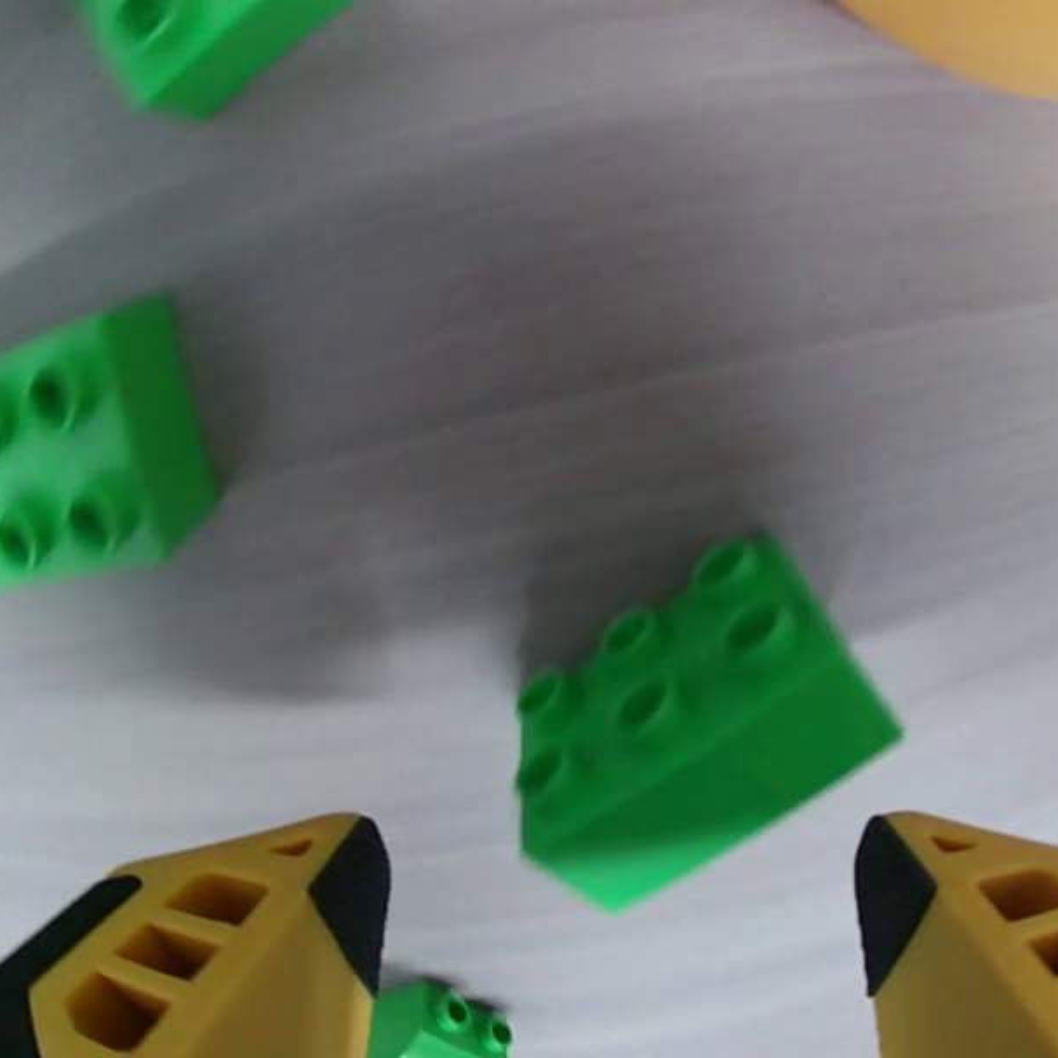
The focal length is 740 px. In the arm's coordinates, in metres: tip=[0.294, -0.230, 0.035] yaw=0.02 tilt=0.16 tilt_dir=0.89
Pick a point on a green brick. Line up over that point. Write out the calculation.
Green brick: at (717, 707)
Going straight down, the gripper lands at: (617, 873)
Gap right in the picture ~ 0.011 m
Gap up in the picture ~ 0.028 m
Picture right, in the arm's axes = (cos(yaw), sin(yaw)) = (cos(0.02), sin(0.02)) = (1.000, 0.020)
Picture up, in the arm's axes = (-sin(yaw), cos(yaw)) = (-0.020, 1.000)
Move = gap right * picture right + gap up * picture up = 0.011 * (1.000, 0.020) + 0.028 * (-0.020, 1.000) = (0.010, 0.028) m
New position = tip + move = (0.294, -0.230) + (0.010, 0.028) = (0.304, -0.202) m
Length of the move = sqrt(0.010**2 + 0.028**2) = 0.030 m
Lined up to begin with (within 0.02 m)? 0.030 >= 0.02, so no
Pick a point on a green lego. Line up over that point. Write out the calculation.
Green lego: at (181, 56)
Going straight down, the gripper lands at: (617, 873)
Gap right in the picture ~ -0.048 m
Gap up in the picture ~ 0.103 m
Picture right, in the arm's axes = (cos(yaw), sin(yaw)) = (cos(0.02), sin(0.02)) = (1.000, 0.020)
Picture up, in the arm's axes = (-sin(yaw), cos(yaw)) = (-0.020, 1.000)
Move = gap right * picture right + gap up * picture up = -0.048 * (1.000, 0.020) + 0.103 * (-0.020, 1.000) = (-0.050, 0.102) m
New position = tip + move = (0.294, -0.230) + (-0.050, 0.102) = (0.244, -0.128) m
Length of the move = sqrt((-0.050)**2 + 0.102**2) = 0.114 m
Lined up to begin with (within 0.02 m)? 0.114 >= 0.02, so no
